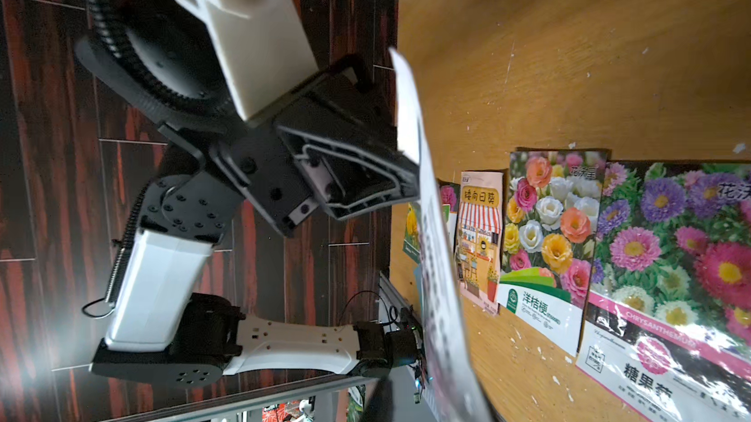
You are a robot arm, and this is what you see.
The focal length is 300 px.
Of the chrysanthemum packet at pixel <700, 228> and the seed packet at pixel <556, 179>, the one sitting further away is the seed packet.
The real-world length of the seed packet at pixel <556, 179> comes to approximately 173 millimeters.
